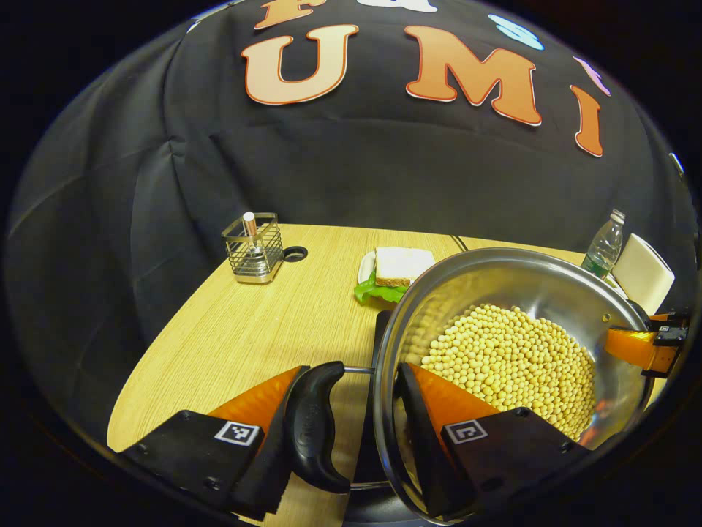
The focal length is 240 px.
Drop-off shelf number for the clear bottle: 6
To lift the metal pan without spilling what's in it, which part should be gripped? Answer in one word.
Handle
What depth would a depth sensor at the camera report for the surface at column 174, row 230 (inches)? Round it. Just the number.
18
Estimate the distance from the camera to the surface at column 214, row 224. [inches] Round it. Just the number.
22
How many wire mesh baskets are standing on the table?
There is one wire mesh basket on the table.
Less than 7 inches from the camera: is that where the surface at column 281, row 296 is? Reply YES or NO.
NO
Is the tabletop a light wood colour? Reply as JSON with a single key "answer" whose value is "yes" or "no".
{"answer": "yes"}
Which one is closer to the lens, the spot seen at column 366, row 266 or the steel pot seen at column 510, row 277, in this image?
steel pot
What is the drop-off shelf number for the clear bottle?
The drop-off shelf number for the clear bottle is 6.
